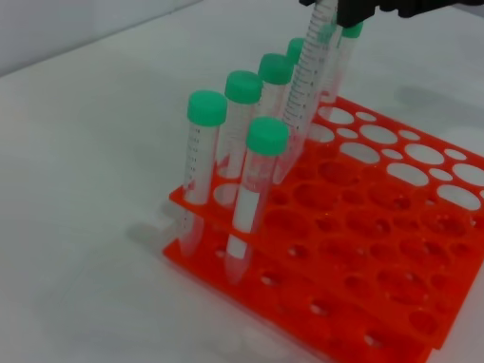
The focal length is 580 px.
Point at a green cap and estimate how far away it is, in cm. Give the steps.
Location: (269, 133)
Opposite edges: (249, 132), (287, 140)
Span in the image = sqrt((287 - 249)**2 + (140 - 132)**2) = 39 px
Physical span ~ 1.9 cm
Depth = focal length * physical span / span in the image = 580 * 1.9 / 39 = 28.3 cm
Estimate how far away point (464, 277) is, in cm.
32.9
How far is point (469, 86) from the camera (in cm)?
65.4
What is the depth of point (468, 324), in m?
0.374
